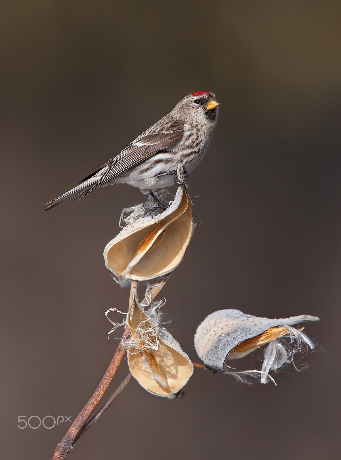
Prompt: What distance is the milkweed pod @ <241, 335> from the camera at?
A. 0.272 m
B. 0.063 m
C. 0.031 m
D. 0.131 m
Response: A

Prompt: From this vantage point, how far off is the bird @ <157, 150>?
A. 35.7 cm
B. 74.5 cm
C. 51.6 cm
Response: A

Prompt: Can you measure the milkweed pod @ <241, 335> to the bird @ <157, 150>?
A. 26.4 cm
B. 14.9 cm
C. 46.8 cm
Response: B

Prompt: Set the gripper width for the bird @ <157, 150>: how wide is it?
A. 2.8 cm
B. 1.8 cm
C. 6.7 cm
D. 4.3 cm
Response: D

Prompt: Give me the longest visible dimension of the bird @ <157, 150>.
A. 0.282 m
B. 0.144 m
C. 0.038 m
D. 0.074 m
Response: B

